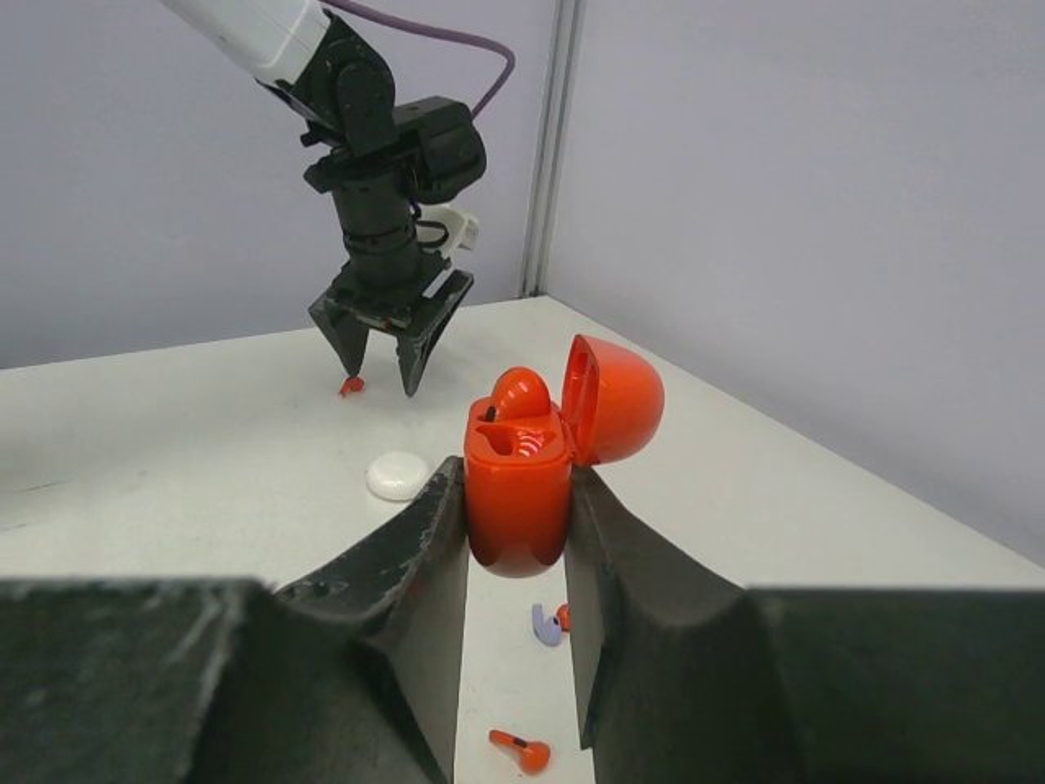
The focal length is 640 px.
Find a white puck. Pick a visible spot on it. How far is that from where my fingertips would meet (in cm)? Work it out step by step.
Where the fingertips would meet: pixel (518, 472), depth: about 14.9 cm
White puck: pixel (397, 474), depth: about 48.8 cm
Forward = object depth - fingertip depth = 48.8 - 14.9 = 33.9 cm
Right of the fingertips: about -9.6 cm
Down from the fingertips: about 4.2 cm
Total distance = sqrt(forward^2 + right^2 + down^2) = sqrt(33.9^2 + (-9.6)^2 + 4.2^2) = 35.5 cm
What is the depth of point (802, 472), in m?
0.60
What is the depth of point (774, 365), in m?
0.71
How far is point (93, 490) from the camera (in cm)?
45.0
